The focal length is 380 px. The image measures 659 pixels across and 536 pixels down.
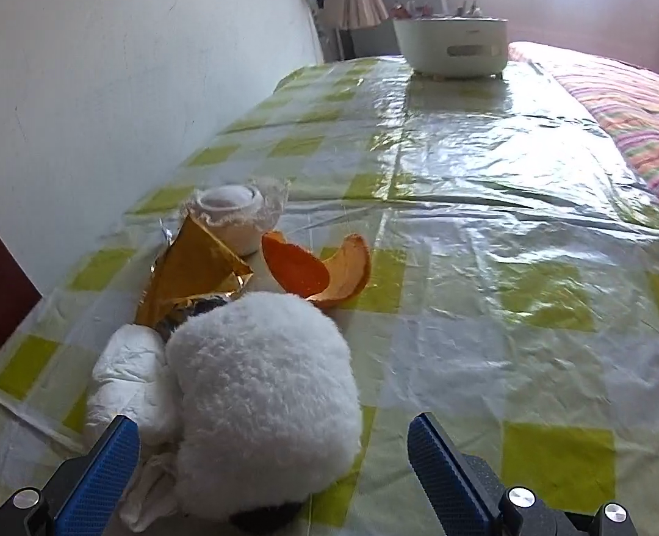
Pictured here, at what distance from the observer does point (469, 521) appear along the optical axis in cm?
6.7

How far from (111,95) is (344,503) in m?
0.697

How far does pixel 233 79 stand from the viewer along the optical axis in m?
0.887

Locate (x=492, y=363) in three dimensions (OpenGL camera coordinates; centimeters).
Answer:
(7.7, -4.1, -15.9)

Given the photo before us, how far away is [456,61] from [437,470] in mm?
660

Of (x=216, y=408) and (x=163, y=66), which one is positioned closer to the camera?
(x=216, y=408)

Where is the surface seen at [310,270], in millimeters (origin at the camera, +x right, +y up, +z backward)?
(-9, -1, -191)

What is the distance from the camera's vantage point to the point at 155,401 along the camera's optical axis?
137mm

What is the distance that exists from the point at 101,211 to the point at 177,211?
1.043ft

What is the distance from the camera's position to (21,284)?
273mm

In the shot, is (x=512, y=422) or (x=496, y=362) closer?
(x=512, y=422)

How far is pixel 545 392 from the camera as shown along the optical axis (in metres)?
0.142

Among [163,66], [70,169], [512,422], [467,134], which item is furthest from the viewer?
[163,66]

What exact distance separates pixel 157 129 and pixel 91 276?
488mm

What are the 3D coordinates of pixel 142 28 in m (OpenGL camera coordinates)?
(-0.344, 0.503, -0.577)

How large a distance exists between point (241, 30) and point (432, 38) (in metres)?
0.618

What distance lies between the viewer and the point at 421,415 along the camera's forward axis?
10.4 centimetres

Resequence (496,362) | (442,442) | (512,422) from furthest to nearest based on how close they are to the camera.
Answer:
(496,362)
(512,422)
(442,442)

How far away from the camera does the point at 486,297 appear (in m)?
0.192

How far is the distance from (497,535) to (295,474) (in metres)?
0.064

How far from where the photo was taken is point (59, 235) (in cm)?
47.0

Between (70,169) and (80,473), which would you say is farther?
(70,169)

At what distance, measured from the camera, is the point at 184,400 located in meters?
0.127
